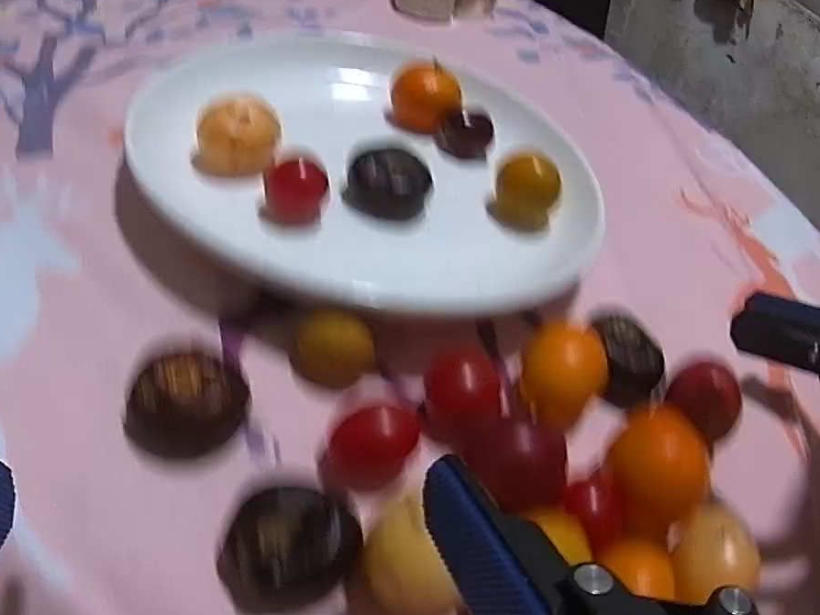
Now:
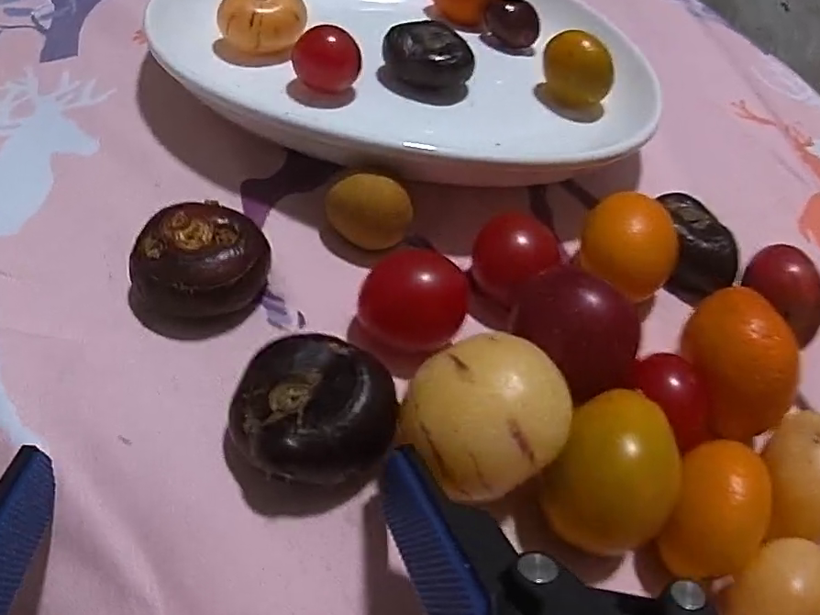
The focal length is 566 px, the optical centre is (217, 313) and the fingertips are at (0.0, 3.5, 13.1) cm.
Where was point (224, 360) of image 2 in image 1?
[213, 492]
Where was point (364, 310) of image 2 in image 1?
[333, 453]
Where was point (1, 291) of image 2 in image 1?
[7, 418]
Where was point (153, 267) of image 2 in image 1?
[149, 412]
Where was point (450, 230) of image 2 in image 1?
[406, 360]
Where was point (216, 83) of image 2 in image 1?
[194, 212]
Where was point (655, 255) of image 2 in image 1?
[586, 384]
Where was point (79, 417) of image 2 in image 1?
[89, 541]
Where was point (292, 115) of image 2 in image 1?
[264, 253]
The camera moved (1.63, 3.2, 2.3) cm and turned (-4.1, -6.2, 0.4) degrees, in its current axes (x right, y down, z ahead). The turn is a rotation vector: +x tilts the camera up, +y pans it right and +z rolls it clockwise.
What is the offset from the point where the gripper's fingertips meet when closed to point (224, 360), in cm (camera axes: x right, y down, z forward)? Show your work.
Match in image 1: (213, 492)
Lens distortion: small
Without the rotation = (213, 492) rotated by (4.1, 6.2, -0.4) degrees = (275, 449)
Parallax in y = 449 - 360 = 89 px
Pixels from centre = 449 - 313 = 136 px
Depth = (focal length * move down - pixels from centre * move ahead) / parallax = (566 * 3.2 - 136 * 2.3) / 89 = (1811.2 - 312.8) / 89 = 1498.4 / 89 = 16.8 cm
Right of the camera = (x - centre x) * depth / focal length = (224 - 217) * 16.8 / 566 = 0.2 cm
Down from the camera = (y - centre y) * depth / focal length = (360 - 313) * 16.8 / 566 = 1.4 cm
Offset = (right, down, depth) - fingertips = (0.2, 1.4, 16.8) - (0.0, 3.5, 13.1) = (0.2, -2.1, 3.7) cm
Is that point where the fingertips would close? no
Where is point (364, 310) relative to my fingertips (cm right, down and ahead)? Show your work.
Match in image 1: (333, 453)
Lens distortion: small
Without the rotation = (333, 453) rotated by (4.1, 6.2, -0.4) degrees = (397, 413)
Parallax in y = 413 - 310 = 103 px
Pixels from centre = 413 - 313 = 100 px
Depth = (focal length * move down - pixels from centre * move ahead) / parallax = (566 * 3.2 - 100 * 2.3) / 103 = (1811.2 - 230) / 103 = 1581.2 / 103 = 15.4 cm
Right of the camera = (x - centre x) * depth / focal length = (364 - 217) * 15.4 / 566 = 4.0 cm
Down from the camera = (y - centre y) * depth / focal length = (310 - 313) * 15.4 / 566 = -0.1 cm
Offset = (right, down, depth) - fingertips = (4.0, -0.1, 15.4) - (0.0, 3.5, 13.1) = (4.0, -3.6, 2.3) cm
Is that point where the fingertips would close? no
